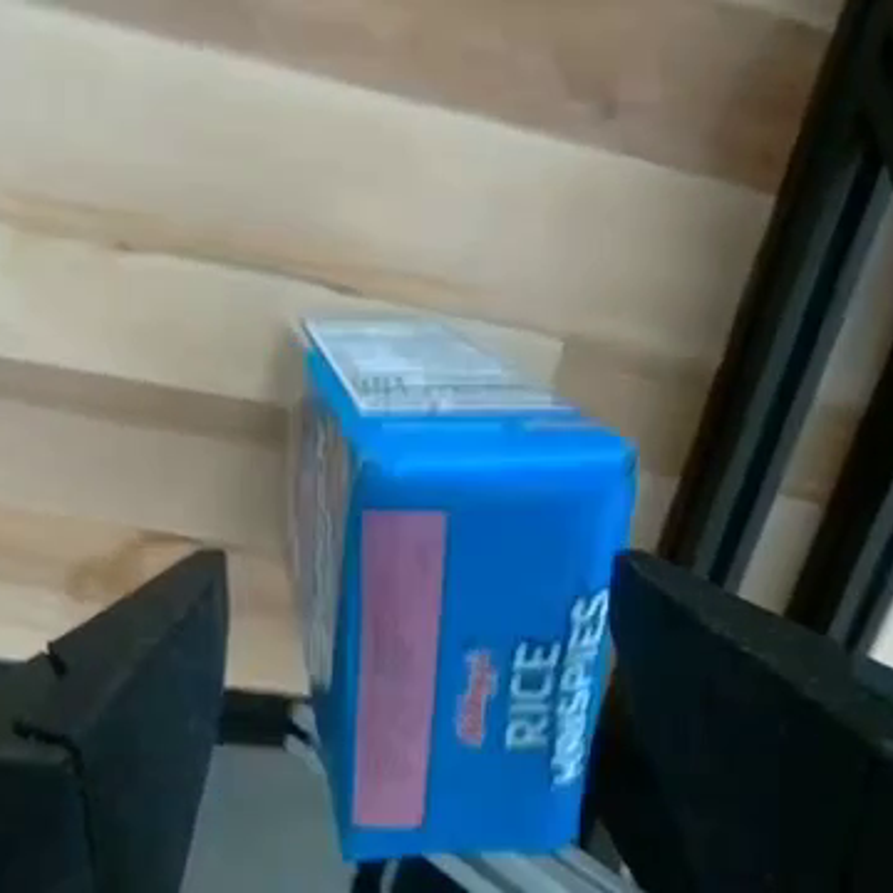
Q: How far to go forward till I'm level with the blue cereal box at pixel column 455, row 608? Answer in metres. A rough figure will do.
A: 0.01
